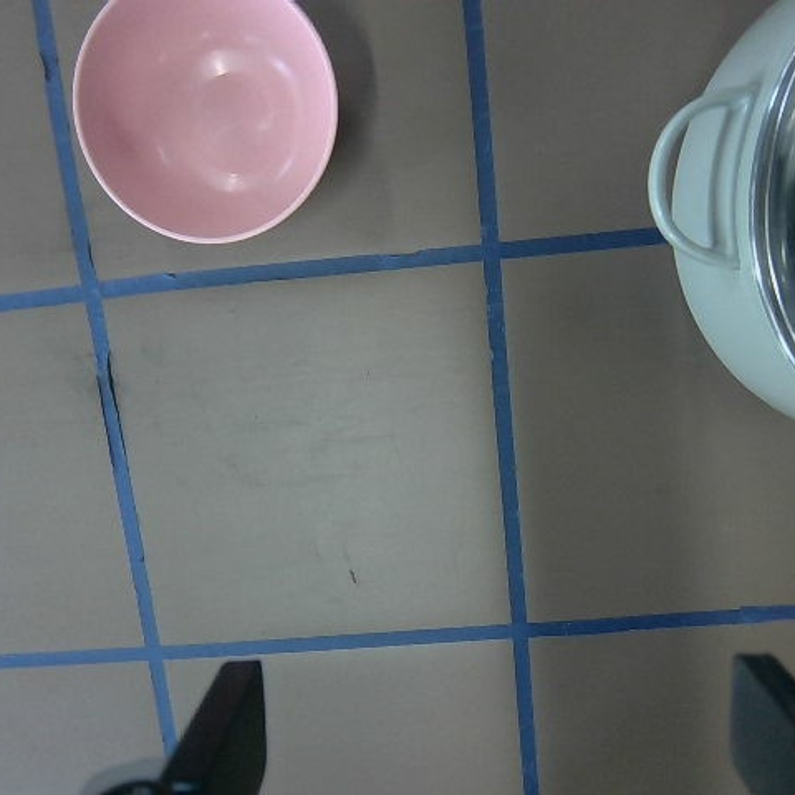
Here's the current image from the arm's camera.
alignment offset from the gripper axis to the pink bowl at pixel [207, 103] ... Left: 5.3 inches and up: 7.6 inches
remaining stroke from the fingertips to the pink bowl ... 11.1 inches
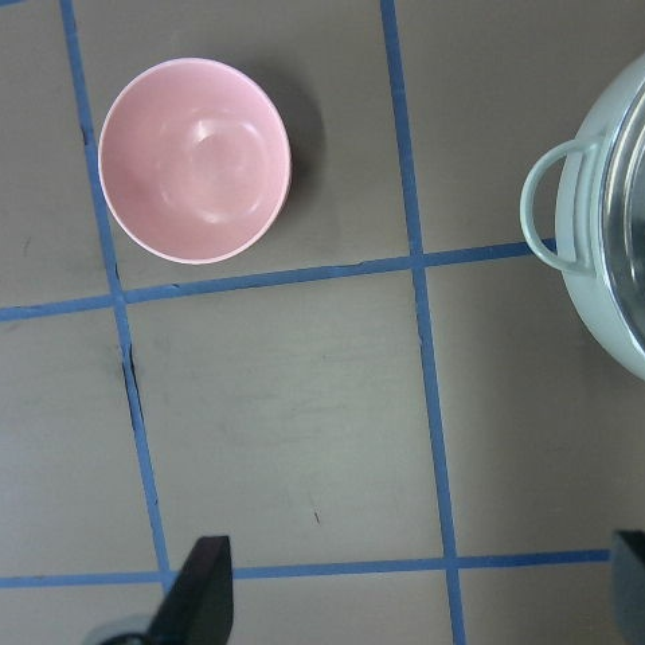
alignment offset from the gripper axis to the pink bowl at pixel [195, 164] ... Left: 5.5 inches and up: 5.6 inches
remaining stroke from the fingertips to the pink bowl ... 12.3 inches
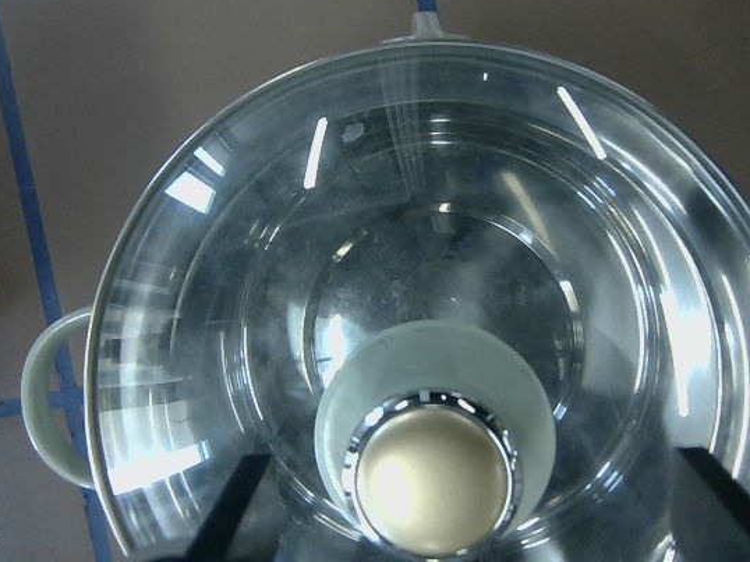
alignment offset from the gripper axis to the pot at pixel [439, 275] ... Left: 0.1 inches and up: 0.9 inches
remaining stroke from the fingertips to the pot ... 5.6 inches
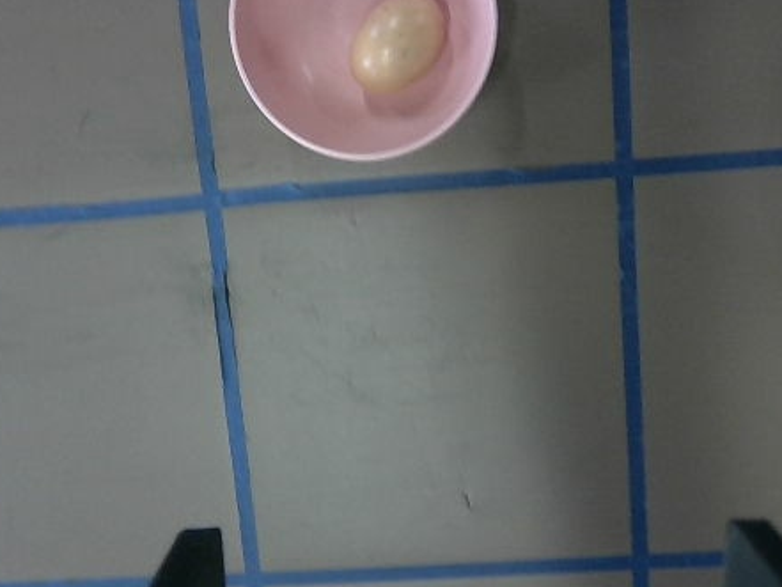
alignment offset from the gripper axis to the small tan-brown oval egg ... Left: 0.6 inches and up: 5.3 inches
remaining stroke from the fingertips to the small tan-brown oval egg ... 10.9 inches
